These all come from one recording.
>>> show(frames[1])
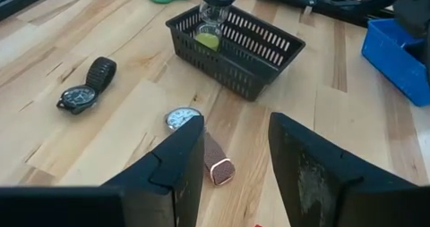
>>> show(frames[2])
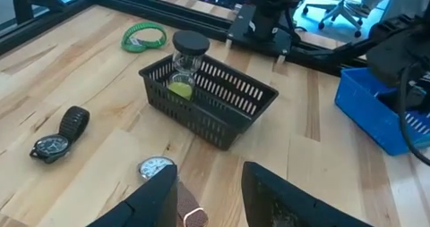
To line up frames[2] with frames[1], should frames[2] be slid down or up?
up
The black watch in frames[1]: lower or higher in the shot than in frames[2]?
higher
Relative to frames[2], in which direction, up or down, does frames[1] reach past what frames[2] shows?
down
